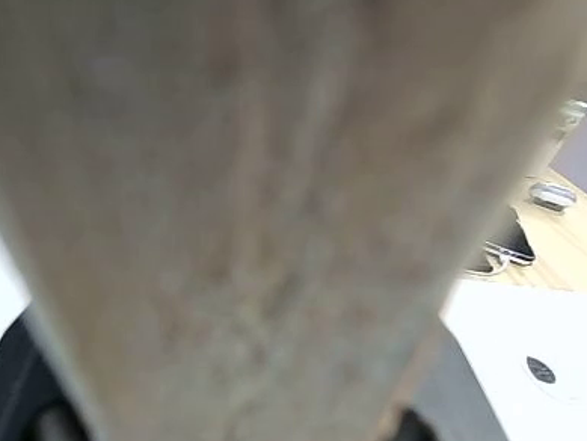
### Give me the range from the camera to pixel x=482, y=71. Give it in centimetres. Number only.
4.3

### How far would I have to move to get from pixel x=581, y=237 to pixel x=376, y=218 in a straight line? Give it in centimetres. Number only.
88.6

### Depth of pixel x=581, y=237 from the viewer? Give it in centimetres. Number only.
81.2

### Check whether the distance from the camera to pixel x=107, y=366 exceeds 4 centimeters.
Yes.

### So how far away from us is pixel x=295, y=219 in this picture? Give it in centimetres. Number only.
4.7

